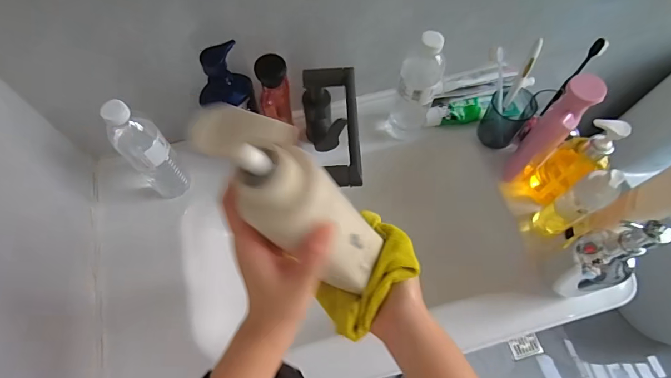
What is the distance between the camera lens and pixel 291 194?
25.0 cm

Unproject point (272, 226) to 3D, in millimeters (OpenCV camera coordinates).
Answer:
(-43, 26, 267)

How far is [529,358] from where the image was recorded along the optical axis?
127.9 centimetres

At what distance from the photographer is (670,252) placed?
105.9 centimetres

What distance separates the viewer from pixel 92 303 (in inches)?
22.98

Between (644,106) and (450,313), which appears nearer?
(450,313)

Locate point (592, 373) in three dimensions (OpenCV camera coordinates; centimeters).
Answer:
(78.7, 56.5, 124.4)

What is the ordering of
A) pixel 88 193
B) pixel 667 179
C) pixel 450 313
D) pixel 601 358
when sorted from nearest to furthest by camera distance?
1. pixel 667 179
2. pixel 88 193
3. pixel 450 313
4. pixel 601 358

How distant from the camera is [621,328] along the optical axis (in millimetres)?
1241

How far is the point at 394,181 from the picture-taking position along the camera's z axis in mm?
951

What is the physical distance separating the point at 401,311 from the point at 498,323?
467 millimetres

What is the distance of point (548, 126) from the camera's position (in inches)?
22.35

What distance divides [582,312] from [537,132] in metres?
0.295

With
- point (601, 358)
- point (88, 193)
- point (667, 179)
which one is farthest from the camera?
point (601, 358)

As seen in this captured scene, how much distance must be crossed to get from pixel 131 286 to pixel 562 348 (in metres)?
1.287

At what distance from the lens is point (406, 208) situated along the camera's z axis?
954mm

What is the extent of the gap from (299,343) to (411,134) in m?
0.405

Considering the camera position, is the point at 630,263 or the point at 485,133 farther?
the point at 485,133

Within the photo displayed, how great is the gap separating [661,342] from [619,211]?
939 mm

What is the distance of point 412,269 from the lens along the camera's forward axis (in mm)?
377

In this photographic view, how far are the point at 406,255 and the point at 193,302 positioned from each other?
0.408 meters

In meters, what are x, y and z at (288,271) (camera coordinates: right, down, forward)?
(-0.035, 0.060, 0.288)

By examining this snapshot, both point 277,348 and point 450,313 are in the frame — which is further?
point 450,313
